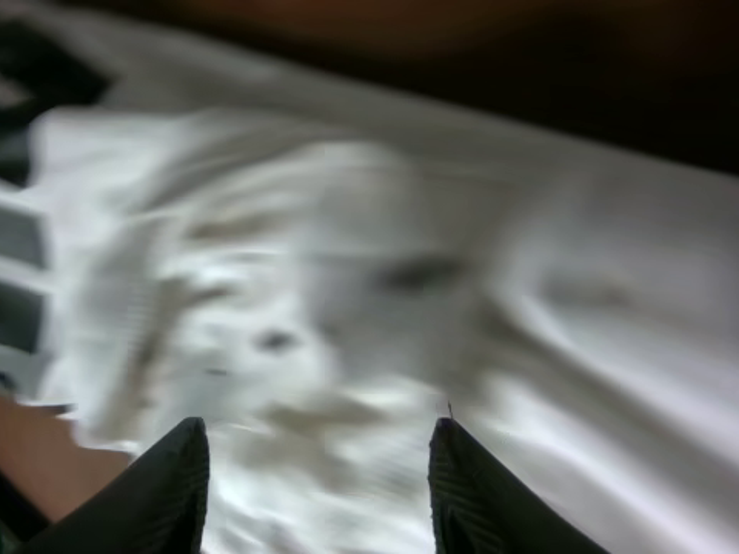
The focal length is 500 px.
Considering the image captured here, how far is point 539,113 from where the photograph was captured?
0.111 m

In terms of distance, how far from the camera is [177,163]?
0.451 ft

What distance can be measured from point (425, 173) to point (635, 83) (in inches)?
1.79

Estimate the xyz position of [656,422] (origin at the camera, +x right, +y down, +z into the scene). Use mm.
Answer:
(63, 32, 116)

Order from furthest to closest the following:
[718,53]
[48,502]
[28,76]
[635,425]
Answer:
[48,502], [28,76], [635,425], [718,53]

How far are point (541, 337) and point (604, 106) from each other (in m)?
0.052

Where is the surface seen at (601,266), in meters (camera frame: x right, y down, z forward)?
(0.050, -0.002, 0.113)

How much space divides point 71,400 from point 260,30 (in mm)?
136

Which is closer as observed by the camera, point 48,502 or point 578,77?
point 578,77

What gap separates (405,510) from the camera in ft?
0.474

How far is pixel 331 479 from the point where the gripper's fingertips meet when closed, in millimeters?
59

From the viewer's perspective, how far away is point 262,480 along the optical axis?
0.153m

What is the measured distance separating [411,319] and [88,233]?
0.104 m

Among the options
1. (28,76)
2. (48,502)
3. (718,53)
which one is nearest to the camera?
(718,53)

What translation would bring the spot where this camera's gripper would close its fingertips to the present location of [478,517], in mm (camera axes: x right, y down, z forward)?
(24, -1, -24)

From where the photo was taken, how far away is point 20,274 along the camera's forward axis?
0.520 feet

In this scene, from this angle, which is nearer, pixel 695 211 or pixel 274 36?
pixel 695 211

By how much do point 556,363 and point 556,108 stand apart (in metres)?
0.058

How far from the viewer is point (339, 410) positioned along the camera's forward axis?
142 millimetres

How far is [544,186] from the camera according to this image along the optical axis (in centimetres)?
11.5

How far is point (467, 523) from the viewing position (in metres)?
0.075

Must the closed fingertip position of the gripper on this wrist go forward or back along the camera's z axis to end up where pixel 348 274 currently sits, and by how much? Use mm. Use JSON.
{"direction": "forward", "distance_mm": 37}

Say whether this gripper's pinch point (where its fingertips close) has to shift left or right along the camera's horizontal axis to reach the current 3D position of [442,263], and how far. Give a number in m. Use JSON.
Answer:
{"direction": "right", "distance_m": 0.027}

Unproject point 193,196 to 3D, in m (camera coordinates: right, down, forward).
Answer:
(-0.050, -0.023, 0.138)

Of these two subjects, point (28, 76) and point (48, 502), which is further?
point (48, 502)

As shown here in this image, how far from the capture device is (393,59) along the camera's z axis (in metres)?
0.122

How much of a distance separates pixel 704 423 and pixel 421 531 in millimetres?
77
